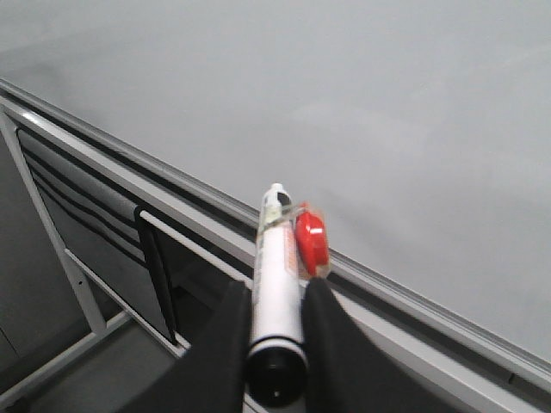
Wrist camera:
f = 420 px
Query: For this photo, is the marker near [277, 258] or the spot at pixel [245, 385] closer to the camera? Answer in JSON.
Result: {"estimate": "spot at pixel [245, 385]"}
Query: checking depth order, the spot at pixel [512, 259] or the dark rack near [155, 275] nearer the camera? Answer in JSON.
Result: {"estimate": "spot at pixel [512, 259]"}
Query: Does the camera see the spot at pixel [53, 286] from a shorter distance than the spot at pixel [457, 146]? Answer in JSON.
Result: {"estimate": false}
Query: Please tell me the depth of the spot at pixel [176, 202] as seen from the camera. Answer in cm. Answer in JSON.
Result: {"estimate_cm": 47}
